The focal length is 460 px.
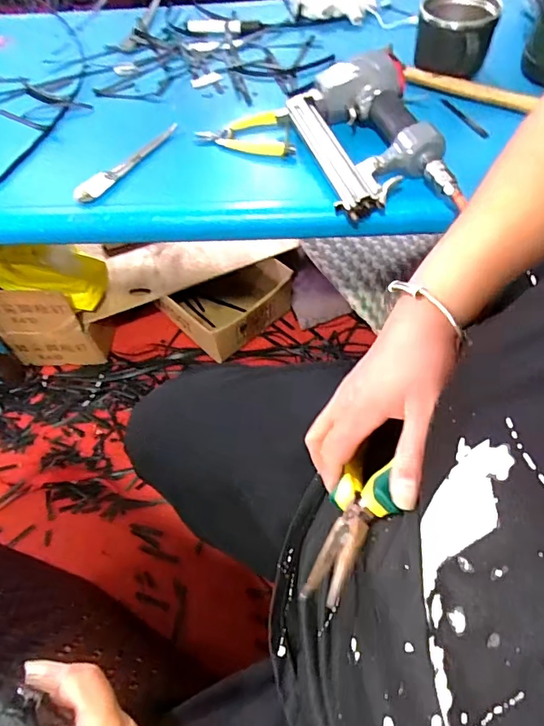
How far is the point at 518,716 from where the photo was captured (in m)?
0.154

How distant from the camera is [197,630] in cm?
74.4

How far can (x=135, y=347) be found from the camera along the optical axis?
3.489 ft

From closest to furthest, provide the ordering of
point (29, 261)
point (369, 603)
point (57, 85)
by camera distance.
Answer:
point (369, 603)
point (57, 85)
point (29, 261)

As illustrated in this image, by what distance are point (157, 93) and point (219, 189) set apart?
0.281m

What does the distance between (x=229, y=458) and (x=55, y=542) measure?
0.604m

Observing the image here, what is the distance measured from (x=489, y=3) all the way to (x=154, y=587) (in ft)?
3.378

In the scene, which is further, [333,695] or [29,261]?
[29,261]

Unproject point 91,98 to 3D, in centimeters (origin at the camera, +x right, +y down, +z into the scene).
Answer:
(-27.9, -41.0, 70.7)

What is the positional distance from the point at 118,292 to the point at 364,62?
24.83 inches

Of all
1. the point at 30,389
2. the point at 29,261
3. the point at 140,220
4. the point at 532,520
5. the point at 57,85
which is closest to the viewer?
the point at 532,520

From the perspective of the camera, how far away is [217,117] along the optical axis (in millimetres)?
656

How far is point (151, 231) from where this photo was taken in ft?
1.838

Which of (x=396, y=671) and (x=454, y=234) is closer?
(x=396, y=671)

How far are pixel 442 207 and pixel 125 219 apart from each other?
0.373 m

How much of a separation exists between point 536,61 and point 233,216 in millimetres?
468

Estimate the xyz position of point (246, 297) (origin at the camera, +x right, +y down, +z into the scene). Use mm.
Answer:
(-64, -162, 1148)

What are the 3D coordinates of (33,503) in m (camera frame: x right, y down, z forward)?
(-0.457, 0.268, 0.895)

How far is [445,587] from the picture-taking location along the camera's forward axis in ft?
0.663

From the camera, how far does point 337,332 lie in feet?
3.426

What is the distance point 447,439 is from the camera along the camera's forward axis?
0.222 m

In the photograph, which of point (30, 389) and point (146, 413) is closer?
point (146, 413)

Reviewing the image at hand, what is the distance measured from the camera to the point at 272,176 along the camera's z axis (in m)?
0.586
